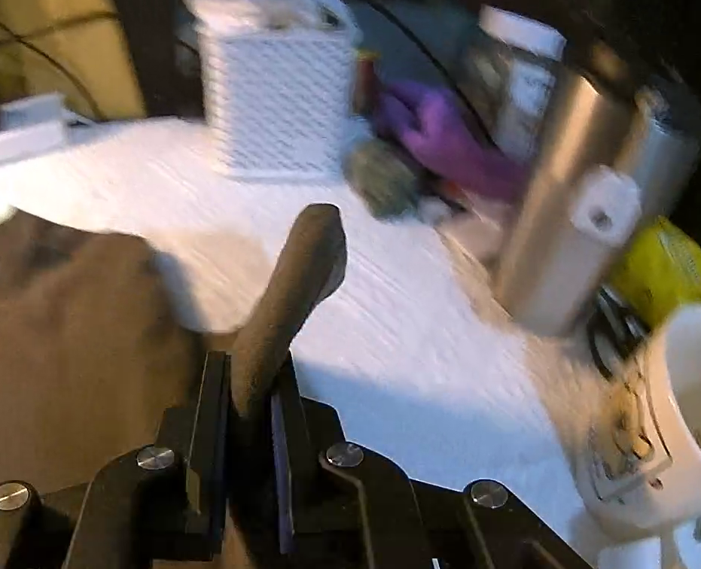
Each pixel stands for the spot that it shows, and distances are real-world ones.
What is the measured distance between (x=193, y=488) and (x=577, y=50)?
0.708 feet

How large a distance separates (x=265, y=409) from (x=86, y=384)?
0.145 meters

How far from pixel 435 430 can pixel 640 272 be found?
0.181 metres

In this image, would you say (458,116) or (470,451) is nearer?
(470,451)

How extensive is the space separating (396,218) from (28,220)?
0.246m

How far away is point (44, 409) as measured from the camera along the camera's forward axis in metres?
0.179

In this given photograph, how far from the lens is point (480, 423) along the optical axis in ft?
0.736

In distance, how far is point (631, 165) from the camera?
166 millimetres

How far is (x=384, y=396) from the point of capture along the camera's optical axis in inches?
8.95

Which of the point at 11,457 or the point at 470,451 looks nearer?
the point at 11,457

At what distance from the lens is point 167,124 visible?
0.370m

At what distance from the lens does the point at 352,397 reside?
0.225 metres

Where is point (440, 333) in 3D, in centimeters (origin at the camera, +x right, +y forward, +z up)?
(5.1, 25.9, -2.7)

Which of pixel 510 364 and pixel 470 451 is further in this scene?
pixel 510 364

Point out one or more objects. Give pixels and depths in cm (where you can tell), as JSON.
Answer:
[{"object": "steel flask", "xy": [554, 226], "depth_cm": 20.7}, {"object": "cartoon mug", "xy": [694, 412]}, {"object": "white lattice basket", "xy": [280, 95], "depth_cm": 28.2}]

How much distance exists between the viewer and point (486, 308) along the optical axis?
277mm

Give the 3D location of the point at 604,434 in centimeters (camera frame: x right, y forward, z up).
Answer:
(12.8, 19.4, -7.3)

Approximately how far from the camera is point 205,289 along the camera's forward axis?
0.255m
